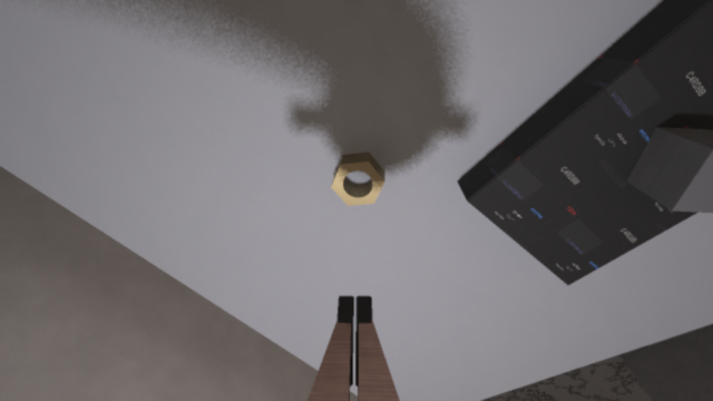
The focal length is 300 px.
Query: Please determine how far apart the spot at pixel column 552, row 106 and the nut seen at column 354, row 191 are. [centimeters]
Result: 15.9
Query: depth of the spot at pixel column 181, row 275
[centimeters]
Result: 34.0
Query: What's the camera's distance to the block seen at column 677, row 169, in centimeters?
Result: 17.9
